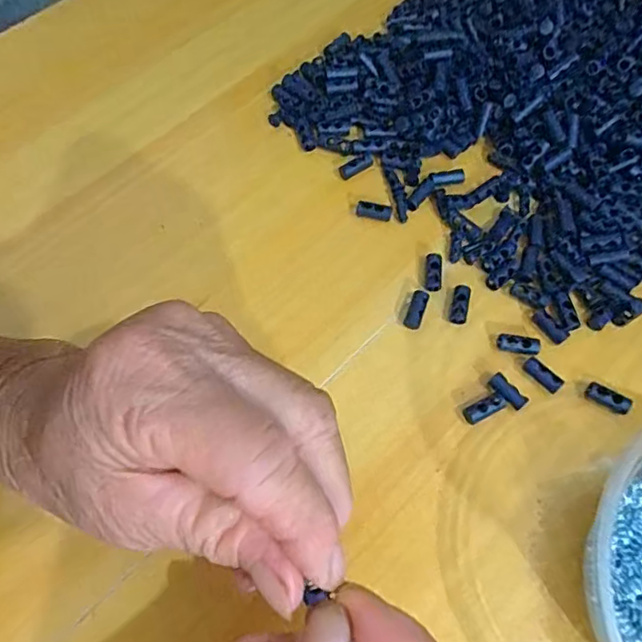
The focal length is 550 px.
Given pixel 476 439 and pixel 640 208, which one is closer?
pixel 476 439

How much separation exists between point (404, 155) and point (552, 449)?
0.166 m

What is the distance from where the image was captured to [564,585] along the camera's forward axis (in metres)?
0.219

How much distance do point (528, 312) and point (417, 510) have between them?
10.9cm

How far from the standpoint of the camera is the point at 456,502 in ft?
0.758

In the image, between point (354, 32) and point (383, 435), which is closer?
point (383, 435)

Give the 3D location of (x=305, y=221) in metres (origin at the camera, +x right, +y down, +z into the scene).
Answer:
(-0.008, -0.052, 0.285)

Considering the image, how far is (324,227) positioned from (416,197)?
2.01 inches

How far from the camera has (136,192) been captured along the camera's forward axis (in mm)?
291

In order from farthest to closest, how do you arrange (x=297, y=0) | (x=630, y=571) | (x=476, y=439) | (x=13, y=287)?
(x=297, y=0), (x=13, y=287), (x=476, y=439), (x=630, y=571)

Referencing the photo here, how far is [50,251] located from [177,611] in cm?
18.0

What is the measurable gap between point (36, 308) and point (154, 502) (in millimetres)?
160

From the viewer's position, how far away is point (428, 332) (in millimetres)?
262

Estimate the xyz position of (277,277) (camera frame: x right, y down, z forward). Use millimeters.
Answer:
(-22, -21, 270)

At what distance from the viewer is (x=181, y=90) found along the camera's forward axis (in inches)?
12.49

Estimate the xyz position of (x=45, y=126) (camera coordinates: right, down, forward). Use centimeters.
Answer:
(-15.7, -11.0, 30.9)

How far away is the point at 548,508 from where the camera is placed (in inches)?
9.16

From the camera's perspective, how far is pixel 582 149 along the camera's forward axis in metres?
0.290

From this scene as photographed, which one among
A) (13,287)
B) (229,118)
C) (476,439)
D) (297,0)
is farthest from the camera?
(297,0)

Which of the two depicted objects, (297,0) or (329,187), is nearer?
(329,187)

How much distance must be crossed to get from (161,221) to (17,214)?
0.077 metres

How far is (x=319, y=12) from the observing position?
1.134 ft

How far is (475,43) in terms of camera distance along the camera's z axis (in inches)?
12.32
